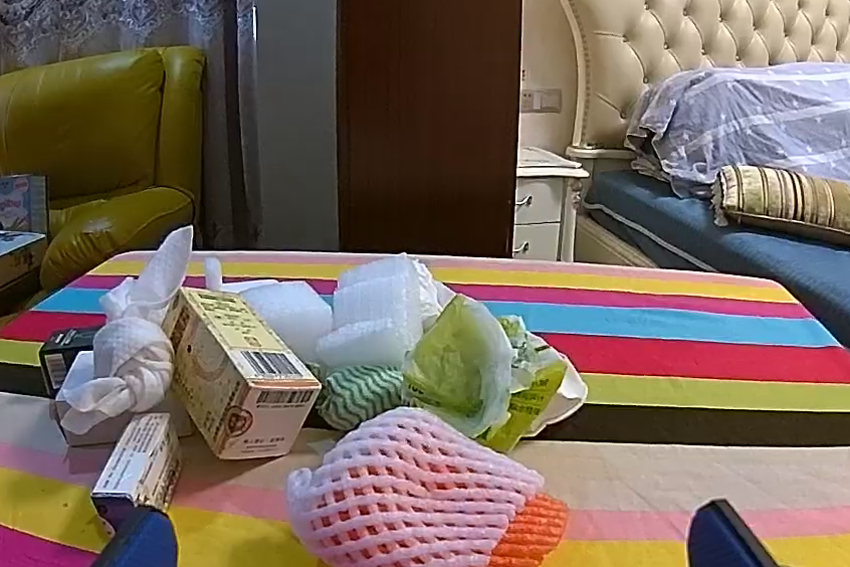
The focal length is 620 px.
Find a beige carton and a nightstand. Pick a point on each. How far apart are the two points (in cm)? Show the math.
Beige carton: at (247, 394), depth: about 30.4 cm
Nightstand: at (549, 181), depth: about 181.4 cm
Gap in the image plane: about 66.4 cm
Depth gap = 181.4 - 30.4 = 151.0 cm
Total distance = sqrt(gap in the image plane^2 + depth gap^2) = sqrt(66.4^2 + 151.0^2) = 165.0 cm
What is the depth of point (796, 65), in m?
1.713
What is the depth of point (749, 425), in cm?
38.1
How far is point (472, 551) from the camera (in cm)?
24.6
